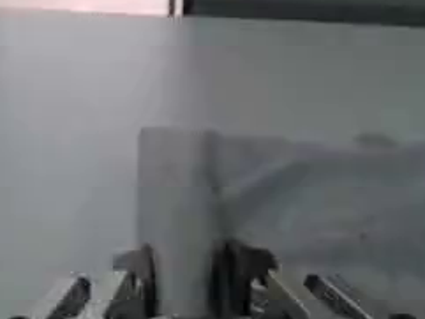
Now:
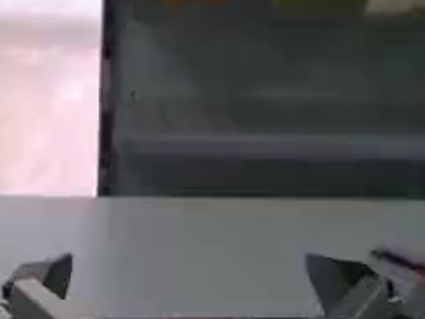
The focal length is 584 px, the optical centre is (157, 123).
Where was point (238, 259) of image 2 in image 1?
[379, 77]
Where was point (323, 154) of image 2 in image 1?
[421, 2]
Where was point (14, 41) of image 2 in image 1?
out of view
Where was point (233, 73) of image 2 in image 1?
out of view
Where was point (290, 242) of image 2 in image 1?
out of view
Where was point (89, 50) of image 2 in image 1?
out of view
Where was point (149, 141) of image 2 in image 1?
out of view
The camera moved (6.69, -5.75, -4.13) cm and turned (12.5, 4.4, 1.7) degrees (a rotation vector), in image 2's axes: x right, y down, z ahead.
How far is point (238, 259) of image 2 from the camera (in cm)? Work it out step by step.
Match in image 1: (379, 77)
Lens distortion: small
Corrected for the turn = (379, 77) rotated by (-12.5, -4.4, -1.7) degrees = (330, 199)
Shift in x = 330 - 238 = 92 px
Pixels from centre = 330 - 157 = 173 px
Depth = (focal length · move right - pixels from centre · move ahead) / shift = (584 · 6.69 - 173 · (-4.13)) / 92 = (3906.96 - (-714.49)) / 92 = 4621.45 / 92 = 50.2 cm
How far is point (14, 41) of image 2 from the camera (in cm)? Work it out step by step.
Match in image 1: out of view, so can't triangulate
Depth ≈ 166.7 cm
